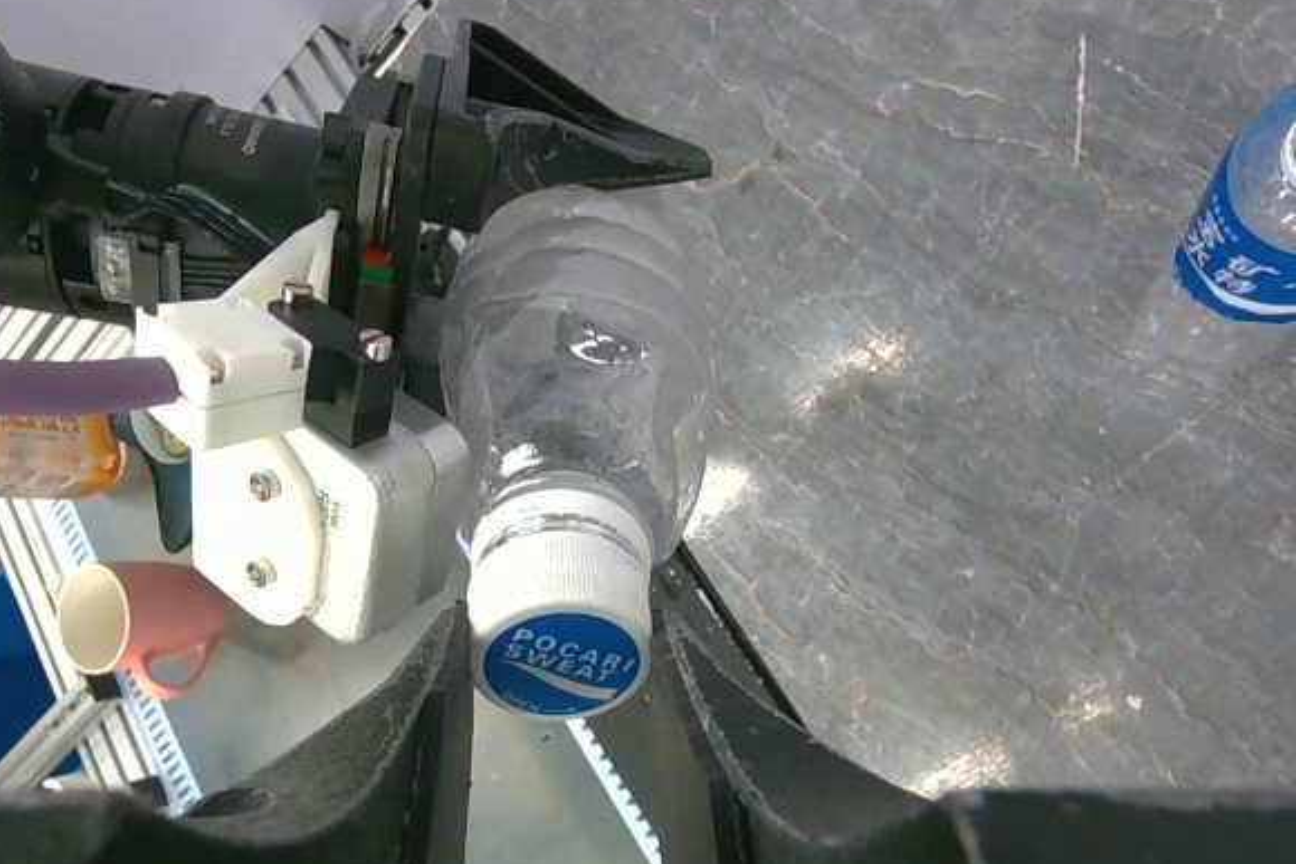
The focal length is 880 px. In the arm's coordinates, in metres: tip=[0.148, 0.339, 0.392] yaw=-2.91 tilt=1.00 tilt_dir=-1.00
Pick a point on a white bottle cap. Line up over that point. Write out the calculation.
White bottle cap: pixel (559, 597)
Where the gripper would land: (565, 625)
Gap right in the image ≈ 0.009 m
Gap up in the image ≈ 0.006 m
Image right, in the arm's axes = (cos(yaw), sin(yaw)) = (cos(-2.91), sin(-2.91)) = (-0.973, -0.230)
Image up, in the arm's axes = (-sin(yaw), cos(yaw)) = (0.230, -0.973)
Move = gap right × image right + gap up × image up = 0.009 × (-0.973, -0.230) + 0.006 × (0.230, -0.973) = (-0.007, -0.008) m
Target = tip + move = (0.148, 0.339) + (-0.007, -0.008) = (0.141, 0.331) m
Length of the move = √((-0.007)² + (-0.008)²) = 0.011 m
Lined up before moving (within 0.02 m)? 0.011 < 0.02, so yes
